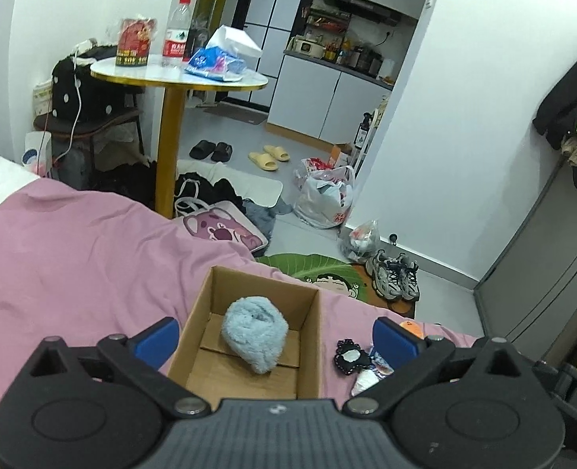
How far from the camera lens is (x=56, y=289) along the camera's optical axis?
0.352m

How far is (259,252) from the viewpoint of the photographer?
1230mm

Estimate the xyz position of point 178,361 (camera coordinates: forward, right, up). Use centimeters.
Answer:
(27.2, -11.5, -13.2)

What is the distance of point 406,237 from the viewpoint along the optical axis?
1.444 meters

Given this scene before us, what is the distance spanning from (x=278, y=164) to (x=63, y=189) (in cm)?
155.4

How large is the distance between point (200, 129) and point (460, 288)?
7.130 ft

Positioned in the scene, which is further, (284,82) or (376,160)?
(284,82)

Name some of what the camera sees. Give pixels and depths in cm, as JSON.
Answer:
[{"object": "cardboard box", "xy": [228, 378], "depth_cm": 34.5}]

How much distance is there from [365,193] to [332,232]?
27.3 cm

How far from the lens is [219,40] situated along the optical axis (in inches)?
25.01

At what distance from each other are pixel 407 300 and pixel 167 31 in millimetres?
1358

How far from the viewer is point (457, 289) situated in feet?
4.767

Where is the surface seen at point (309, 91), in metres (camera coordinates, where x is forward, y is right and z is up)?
(2.224, 0.183, 1.175)

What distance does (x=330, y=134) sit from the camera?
2.398 m

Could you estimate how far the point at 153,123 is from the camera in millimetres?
1369

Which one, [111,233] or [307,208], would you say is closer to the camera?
[111,233]

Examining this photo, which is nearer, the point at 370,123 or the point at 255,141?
the point at 370,123

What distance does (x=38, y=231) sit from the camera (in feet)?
1.372
